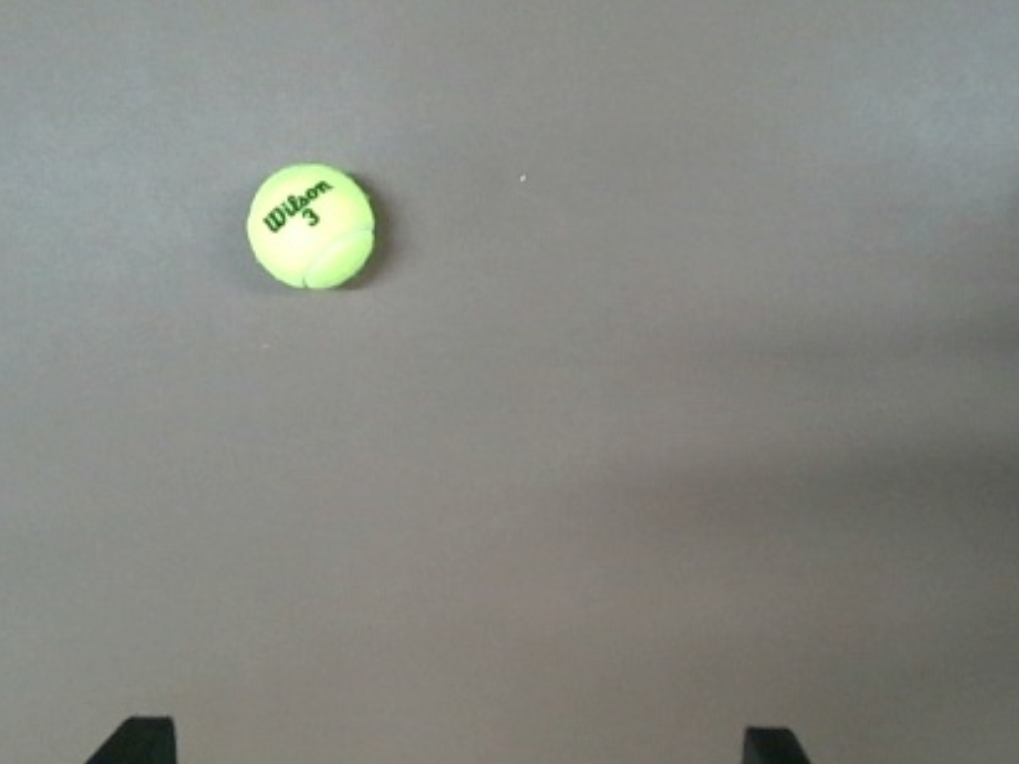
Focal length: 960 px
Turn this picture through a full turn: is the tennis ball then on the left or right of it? left
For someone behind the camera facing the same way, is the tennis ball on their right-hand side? no
